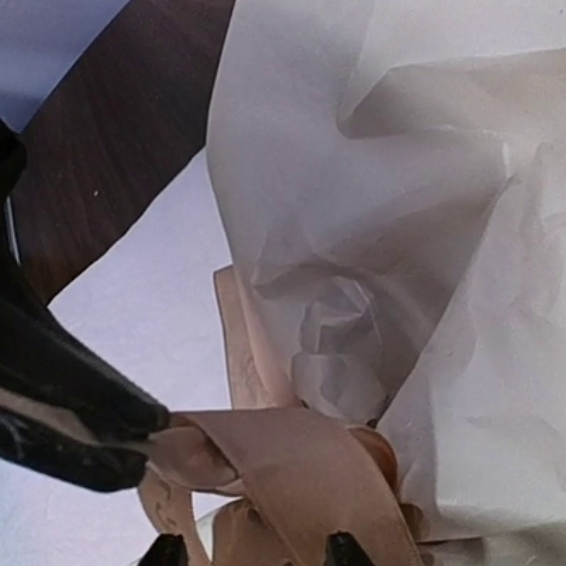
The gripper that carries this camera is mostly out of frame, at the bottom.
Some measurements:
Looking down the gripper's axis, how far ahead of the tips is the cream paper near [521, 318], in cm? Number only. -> 3.6
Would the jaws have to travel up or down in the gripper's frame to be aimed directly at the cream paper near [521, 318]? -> up
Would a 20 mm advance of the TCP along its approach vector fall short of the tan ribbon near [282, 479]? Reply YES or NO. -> NO
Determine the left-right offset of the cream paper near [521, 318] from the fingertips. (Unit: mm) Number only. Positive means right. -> 69
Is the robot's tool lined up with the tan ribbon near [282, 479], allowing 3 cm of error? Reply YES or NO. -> YES
